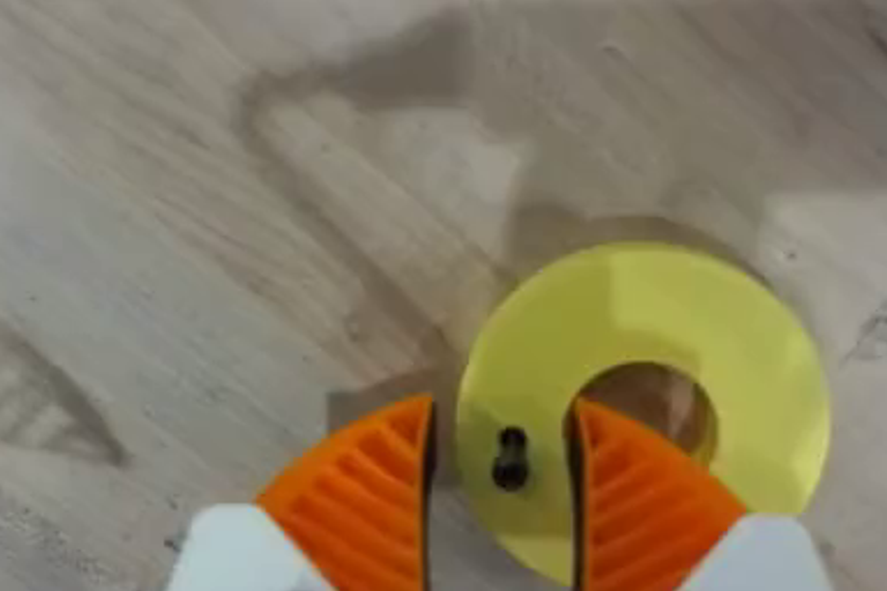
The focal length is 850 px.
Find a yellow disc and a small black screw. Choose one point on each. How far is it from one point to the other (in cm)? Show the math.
Yellow disc: pixel (744, 342), depth ≈ 19.8 cm
Small black screw: pixel (511, 458), depth ≈ 19.8 cm
Difference across the image ≈ 6.1 cm
Depth difference = 19.8 - 19.8 = 0.0 cm
Straight-line distance = √(difference across the image² + depth difference²) = √(6.1² + 0.0²) = 6.1 cm
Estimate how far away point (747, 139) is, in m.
0.199
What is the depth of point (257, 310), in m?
0.217
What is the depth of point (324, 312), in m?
0.216
